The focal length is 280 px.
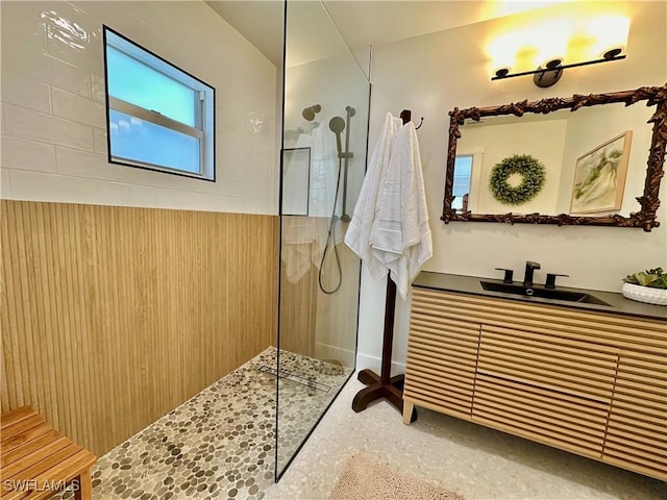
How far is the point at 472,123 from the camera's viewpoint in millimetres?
1818

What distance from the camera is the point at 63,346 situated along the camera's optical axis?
121 centimetres

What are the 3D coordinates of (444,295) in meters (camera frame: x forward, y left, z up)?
(1.54, -0.62, -0.25)

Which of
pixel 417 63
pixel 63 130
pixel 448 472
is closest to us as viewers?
pixel 63 130

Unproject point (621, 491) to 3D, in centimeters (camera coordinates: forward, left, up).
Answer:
(134, -140, -117)

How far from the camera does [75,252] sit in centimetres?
122

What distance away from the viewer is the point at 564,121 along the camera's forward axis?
5.33ft

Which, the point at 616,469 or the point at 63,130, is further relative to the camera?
the point at 616,469

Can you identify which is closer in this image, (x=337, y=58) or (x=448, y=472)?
(x=448, y=472)

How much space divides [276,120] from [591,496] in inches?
124

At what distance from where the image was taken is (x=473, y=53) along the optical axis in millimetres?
1801

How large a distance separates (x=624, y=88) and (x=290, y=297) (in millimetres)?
2145

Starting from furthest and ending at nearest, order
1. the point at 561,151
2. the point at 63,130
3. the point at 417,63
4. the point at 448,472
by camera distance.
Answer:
1. the point at 417,63
2. the point at 561,151
3. the point at 448,472
4. the point at 63,130

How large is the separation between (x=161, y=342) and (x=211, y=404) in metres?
0.55

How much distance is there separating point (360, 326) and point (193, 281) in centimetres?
132

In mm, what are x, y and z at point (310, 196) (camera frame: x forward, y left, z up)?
(1580, 134, 307)

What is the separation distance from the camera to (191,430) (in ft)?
5.21

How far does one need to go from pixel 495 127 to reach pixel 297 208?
139cm

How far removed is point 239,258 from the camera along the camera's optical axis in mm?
2158

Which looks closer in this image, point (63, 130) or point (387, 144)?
point (63, 130)

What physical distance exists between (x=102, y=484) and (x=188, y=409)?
0.52 metres

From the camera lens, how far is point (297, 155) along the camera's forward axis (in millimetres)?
1405

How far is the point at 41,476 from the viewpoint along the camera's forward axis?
86 cm
